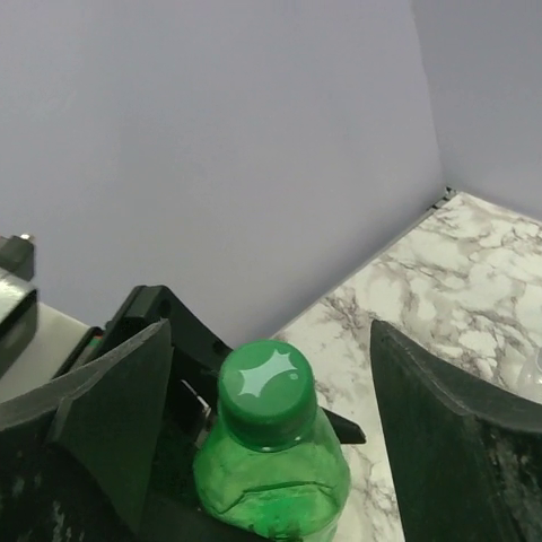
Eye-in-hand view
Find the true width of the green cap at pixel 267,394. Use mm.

approximately 28 millimetres

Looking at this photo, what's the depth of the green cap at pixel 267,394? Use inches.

approximately 5.1 inches

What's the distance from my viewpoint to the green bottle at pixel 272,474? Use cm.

approximately 15.5 centimetres

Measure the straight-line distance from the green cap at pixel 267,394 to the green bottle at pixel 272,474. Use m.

approximately 0.044 metres

